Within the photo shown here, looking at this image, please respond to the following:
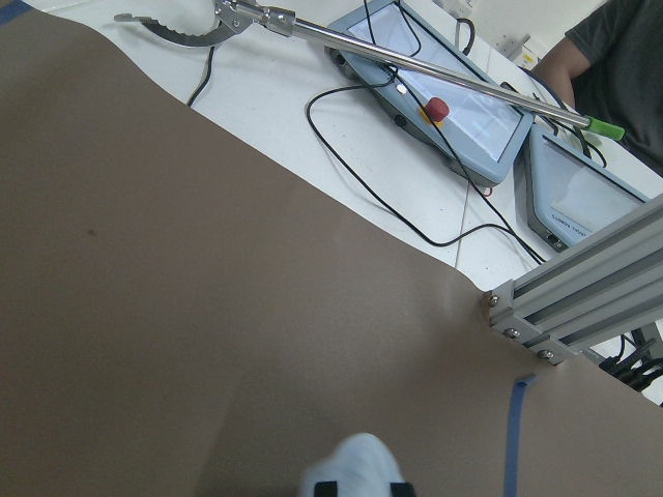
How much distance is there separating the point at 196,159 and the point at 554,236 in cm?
49.6

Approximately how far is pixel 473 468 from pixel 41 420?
0.224m

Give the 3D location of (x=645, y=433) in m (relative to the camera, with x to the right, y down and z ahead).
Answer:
(0.241, 0.140, 0.368)

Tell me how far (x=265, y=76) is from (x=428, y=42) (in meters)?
0.297

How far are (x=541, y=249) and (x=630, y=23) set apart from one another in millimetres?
777

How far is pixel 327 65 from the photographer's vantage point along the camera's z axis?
23.76 inches

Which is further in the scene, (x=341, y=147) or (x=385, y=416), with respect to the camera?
(x=341, y=147)

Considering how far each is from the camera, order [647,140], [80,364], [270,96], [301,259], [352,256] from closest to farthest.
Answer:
[80,364] → [301,259] → [352,256] → [270,96] → [647,140]

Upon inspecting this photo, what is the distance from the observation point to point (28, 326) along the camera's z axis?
0.209 metres

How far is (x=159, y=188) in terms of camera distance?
0.903ft

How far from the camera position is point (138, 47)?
469 mm

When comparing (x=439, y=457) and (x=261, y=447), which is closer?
(x=261, y=447)

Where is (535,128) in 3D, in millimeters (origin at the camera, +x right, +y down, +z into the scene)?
(306, -185, 726)

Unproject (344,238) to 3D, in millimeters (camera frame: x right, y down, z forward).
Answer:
(8, -9, 323)

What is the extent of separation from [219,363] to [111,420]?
0.054 m

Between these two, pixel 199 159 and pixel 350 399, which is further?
pixel 199 159

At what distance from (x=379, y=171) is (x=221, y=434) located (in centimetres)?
38.6

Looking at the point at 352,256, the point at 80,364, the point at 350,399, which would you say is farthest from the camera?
the point at 352,256

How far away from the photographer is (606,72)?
1.106 meters

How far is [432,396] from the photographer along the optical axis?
0.291 m

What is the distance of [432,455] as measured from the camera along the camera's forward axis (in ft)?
0.887

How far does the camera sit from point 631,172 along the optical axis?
894 mm

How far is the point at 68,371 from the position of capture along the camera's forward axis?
207 mm
